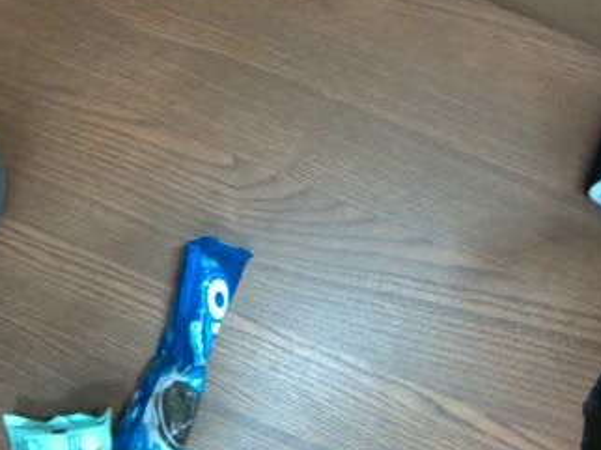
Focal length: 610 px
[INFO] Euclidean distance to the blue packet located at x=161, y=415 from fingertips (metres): 0.36
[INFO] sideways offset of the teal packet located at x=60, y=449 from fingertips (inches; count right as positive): -5
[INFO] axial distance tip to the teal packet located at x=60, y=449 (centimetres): 22
